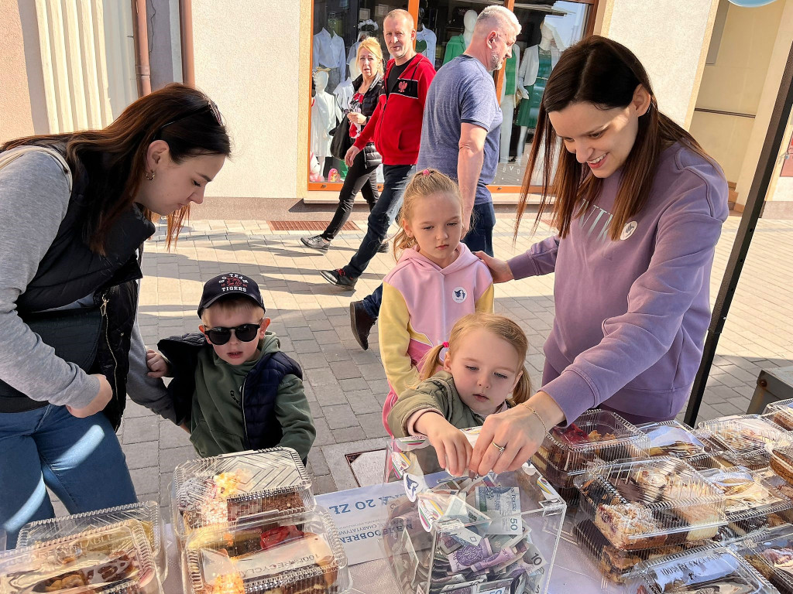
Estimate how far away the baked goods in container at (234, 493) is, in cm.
127.3
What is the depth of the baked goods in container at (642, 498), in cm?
135.5
